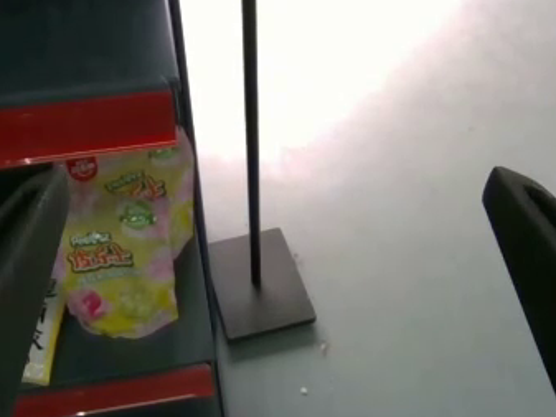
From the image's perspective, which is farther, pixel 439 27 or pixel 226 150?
pixel 439 27

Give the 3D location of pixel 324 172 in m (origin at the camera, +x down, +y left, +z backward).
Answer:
(-0.108, -0.134, -1.657)

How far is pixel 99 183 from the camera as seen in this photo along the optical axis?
59.3 cm

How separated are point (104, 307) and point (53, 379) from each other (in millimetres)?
110

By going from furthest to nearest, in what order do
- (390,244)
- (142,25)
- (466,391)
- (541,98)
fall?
1. (541,98)
2. (390,244)
3. (466,391)
4. (142,25)

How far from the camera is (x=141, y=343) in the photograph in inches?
26.73

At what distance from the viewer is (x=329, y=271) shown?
1.424 metres

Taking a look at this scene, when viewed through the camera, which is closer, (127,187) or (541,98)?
(127,187)

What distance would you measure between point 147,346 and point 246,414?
0.571m

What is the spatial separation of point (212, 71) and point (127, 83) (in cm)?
166.8

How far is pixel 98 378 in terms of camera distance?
0.649 metres

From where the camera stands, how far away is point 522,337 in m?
1.319

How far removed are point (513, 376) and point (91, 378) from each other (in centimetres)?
98.3

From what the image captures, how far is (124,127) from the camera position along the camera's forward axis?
1.197 feet

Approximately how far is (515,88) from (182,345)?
1.714 metres

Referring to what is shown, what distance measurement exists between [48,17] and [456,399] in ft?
3.708

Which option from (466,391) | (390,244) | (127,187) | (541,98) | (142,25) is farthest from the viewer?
(541,98)

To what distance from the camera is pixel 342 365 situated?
49.48 inches

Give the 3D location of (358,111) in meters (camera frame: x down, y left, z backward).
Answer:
(-0.326, -0.266, -1.847)

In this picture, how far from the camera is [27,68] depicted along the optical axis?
1.214 ft

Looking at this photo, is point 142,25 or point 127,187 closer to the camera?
point 142,25

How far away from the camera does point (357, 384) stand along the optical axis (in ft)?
4.021

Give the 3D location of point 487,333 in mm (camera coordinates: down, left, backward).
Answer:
(298, -492, -1329)
